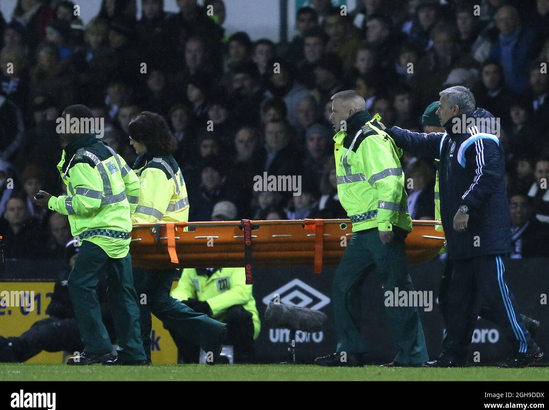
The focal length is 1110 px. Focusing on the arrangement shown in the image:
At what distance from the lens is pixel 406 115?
1203 centimetres

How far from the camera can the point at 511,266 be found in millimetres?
10323

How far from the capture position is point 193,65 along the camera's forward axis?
13104 mm

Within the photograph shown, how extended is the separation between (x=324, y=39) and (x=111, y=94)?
2647 mm

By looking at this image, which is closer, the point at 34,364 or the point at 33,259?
the point at 34,364

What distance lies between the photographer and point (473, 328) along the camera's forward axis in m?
8.21

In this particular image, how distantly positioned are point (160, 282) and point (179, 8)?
17.4ft

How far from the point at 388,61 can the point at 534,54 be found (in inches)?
62.8

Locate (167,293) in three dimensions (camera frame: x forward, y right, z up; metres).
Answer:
(8.99, -0.86, -0.72)

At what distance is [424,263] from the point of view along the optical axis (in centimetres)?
1037

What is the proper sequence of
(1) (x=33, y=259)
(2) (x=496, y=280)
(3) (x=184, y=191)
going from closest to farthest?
(2) (x=496, y=280), (3) (x=184, y=191), (1) (x=33, y=259)

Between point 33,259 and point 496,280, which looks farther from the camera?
point 33,259

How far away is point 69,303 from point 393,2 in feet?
17.3

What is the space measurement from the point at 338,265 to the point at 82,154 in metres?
2.44

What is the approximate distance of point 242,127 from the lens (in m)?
12.6

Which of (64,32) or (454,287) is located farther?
(64,32)

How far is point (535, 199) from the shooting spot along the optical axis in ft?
36.8

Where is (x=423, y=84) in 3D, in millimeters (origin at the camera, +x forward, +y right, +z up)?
(12183, 1639, 1327)

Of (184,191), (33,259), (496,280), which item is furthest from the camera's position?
(33,259)

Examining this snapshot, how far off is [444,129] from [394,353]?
3.04m

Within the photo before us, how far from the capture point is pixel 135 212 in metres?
8.92

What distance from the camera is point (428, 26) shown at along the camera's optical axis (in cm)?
1253
